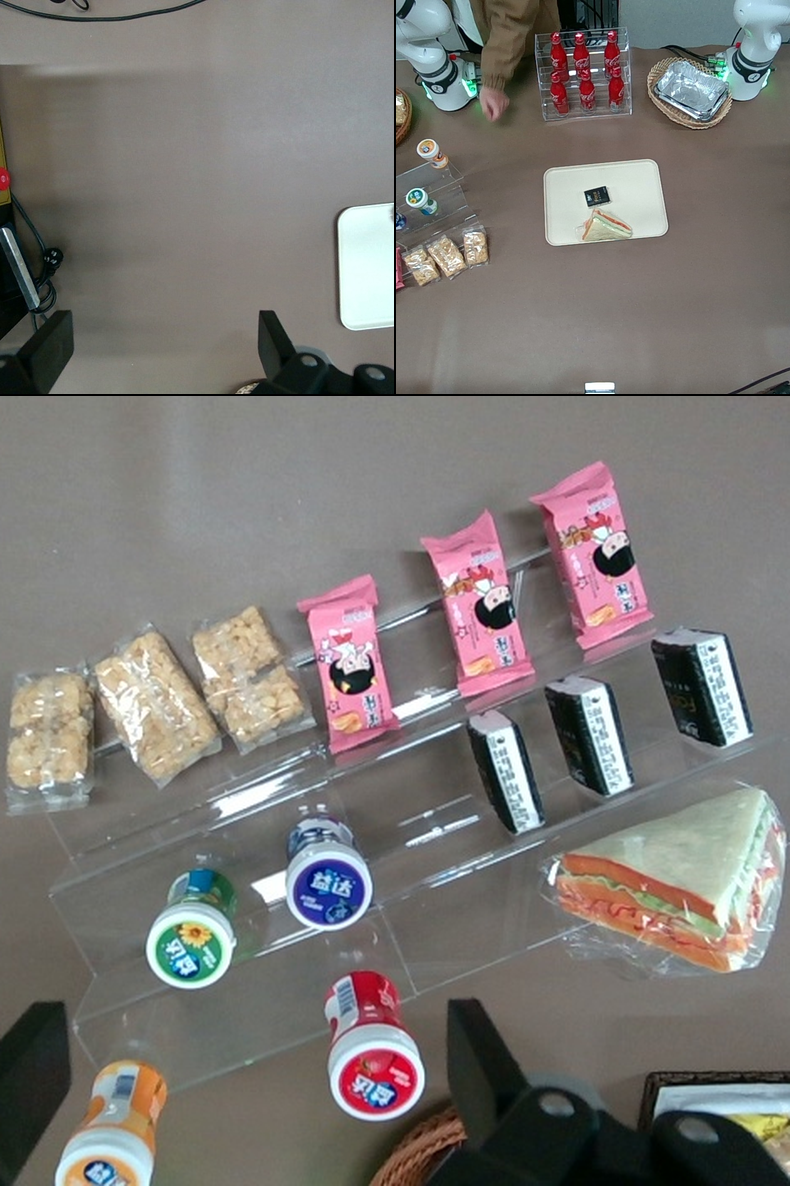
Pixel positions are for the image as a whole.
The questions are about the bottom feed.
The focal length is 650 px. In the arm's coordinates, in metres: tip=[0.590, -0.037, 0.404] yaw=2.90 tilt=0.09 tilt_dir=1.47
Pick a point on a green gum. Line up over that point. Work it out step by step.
Green gum: pixel (194, 940)
Where the gripper would land: (288, 743)
Gap right in the image ~ -0.060 m
Gap up in the image ~ -0.097 m
Image right, in the arm's axes = (cos(yaw), sin(yaw)) = (cos(2.90), sin(2.90)) = (-0.971, 0.239)
Image up, in the arm's axes = (-sin(yaw), cos(yaw)) = (-0.239, -0.971)
Move = gap right * image right + gap up * image up = -0.060 * (-0.971, 0.239) + (-0.097) * (-0.239, -0.971) = (0.081, 0.080) m
New position = tip + move = (0.590, -0.037) + (0.081, 0.080) = (0.671, 0.043) m
Distance to move = sqrt(0.081**2 + 0.080**2) = 0.114 m
Already lined up (within 0.02 m)? 0.114 >= 0.02, so no
